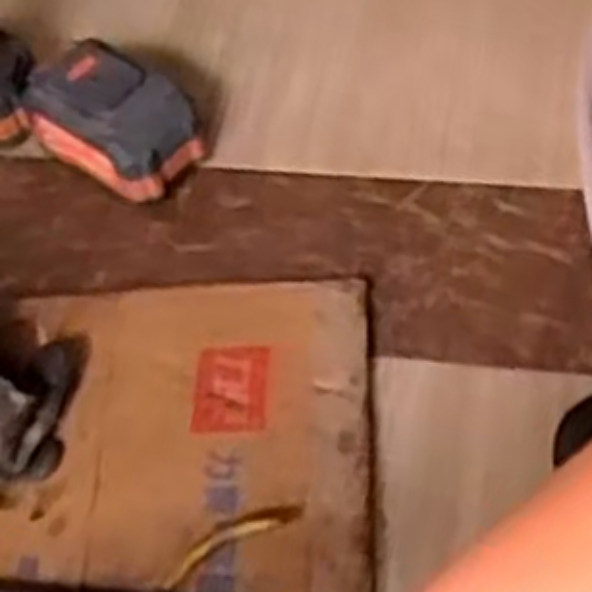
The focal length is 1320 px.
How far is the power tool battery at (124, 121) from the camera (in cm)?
95.9
